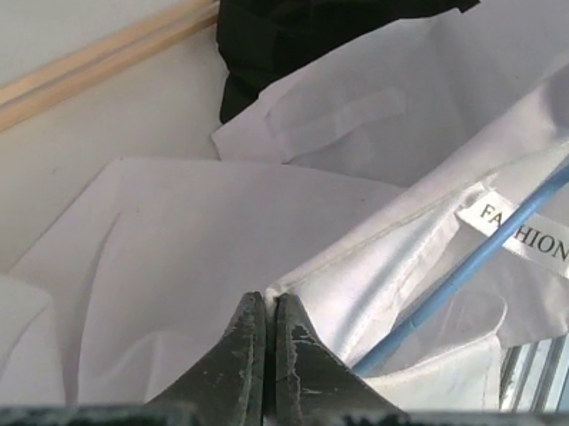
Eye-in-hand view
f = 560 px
What depth would a depth sensor at the camera report for the point at x=268, y=292? Give it in cm. -> Around 14.0 centimeters.
How far away from the viewer does the point at x=425, y=266 sit? Give it in cm. -> Around 16.6 centimeters.
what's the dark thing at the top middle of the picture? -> a piece of black fabric
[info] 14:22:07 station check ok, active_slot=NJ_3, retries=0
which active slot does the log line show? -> the active slot is NJ_3.
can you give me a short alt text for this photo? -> a gripper reaches in over a white garment with a blue rod running across it, with black fabric and wooden sticks behind.
Is the point at x=113, y=5 or the point at x=318, y=17 the nearer one? -> The point at x=318, y=17.
Estimate how far from the lens the point at x=368, y=182 is. Give it in cm. -> Around 49.1 centimeters.
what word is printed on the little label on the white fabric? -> fashion
